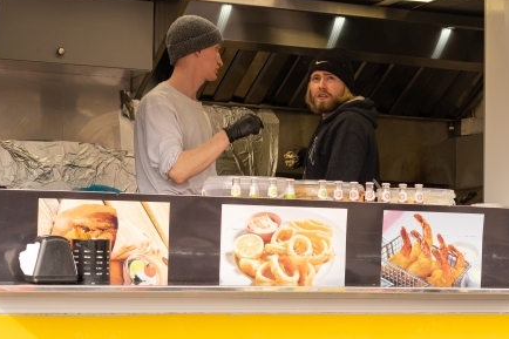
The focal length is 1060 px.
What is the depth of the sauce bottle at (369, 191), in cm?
439.5
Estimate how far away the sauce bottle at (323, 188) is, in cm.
430.1
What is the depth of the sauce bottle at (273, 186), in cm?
419.1
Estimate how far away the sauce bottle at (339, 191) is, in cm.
435.4
